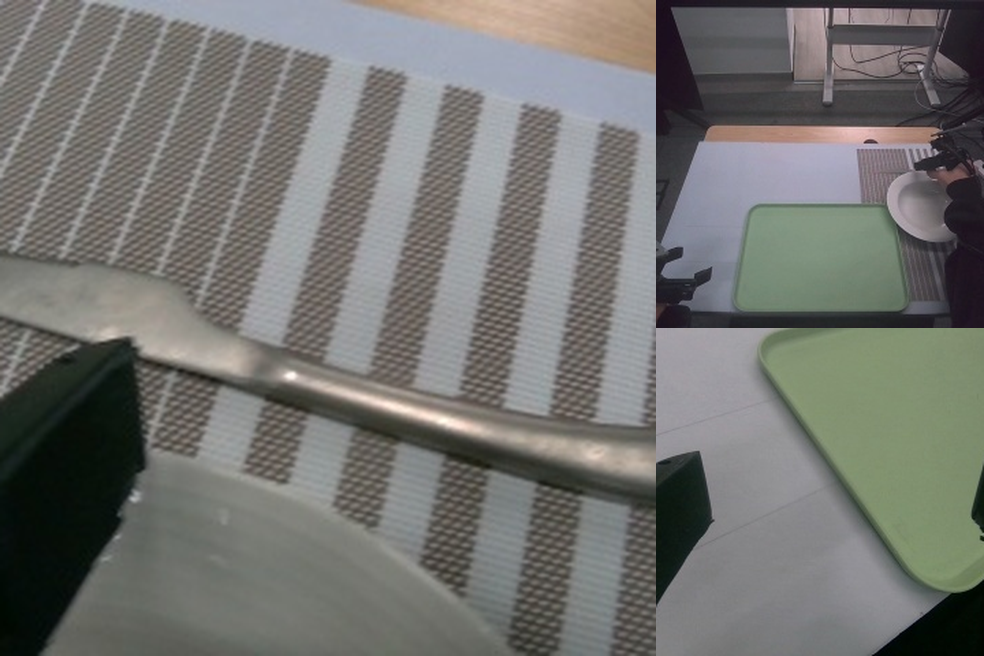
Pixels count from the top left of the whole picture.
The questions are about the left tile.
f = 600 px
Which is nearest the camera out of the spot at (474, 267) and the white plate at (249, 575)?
The white plate at (249, 575)

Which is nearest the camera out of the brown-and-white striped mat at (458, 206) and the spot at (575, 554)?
The spot at (575, 554)

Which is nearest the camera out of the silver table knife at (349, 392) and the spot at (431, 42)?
The silver table knife at (349, 392)

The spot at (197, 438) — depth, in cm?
14.1 cm

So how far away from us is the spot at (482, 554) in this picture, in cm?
13.3 cm

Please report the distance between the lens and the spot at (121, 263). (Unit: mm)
153 mm

